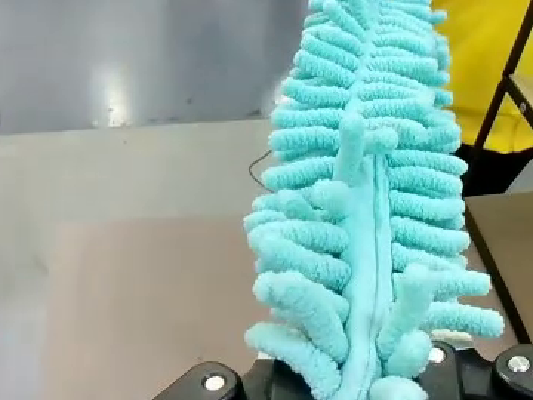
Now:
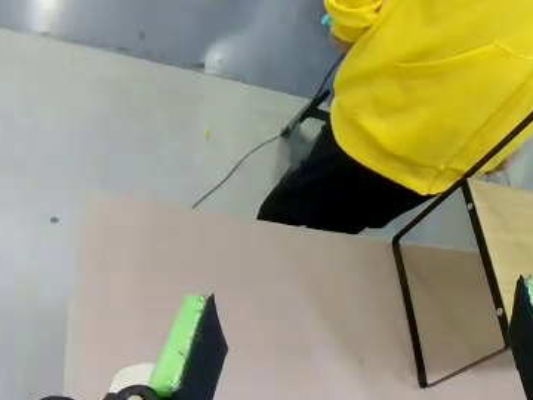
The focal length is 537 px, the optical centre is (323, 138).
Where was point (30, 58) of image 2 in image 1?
[81, 152]
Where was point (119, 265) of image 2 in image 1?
[98, 298]
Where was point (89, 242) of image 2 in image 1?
[63, 277]
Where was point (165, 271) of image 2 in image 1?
[155, 294]
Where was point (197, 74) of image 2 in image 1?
[255, 122]
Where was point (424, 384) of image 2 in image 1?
hidden
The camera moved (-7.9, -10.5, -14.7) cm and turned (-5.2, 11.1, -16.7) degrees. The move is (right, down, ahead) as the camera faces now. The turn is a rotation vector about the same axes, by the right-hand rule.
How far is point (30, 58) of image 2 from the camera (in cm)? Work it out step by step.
In image 1: (81, 152)
Lens distortion: too large to triangulate
Estimated depth ≈ 163.9 cm
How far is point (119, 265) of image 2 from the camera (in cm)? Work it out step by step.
In image 1: (98, 298)
Lens distortion: too large to triangulate
Estimated depth ≈ 52.2 cm
